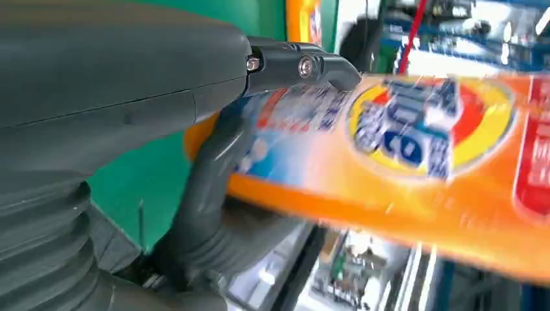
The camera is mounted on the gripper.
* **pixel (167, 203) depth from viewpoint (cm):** 41
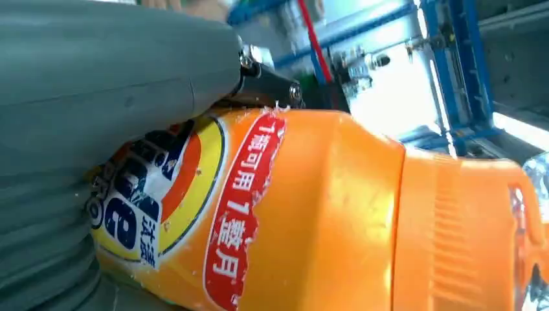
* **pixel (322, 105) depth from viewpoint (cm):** 187
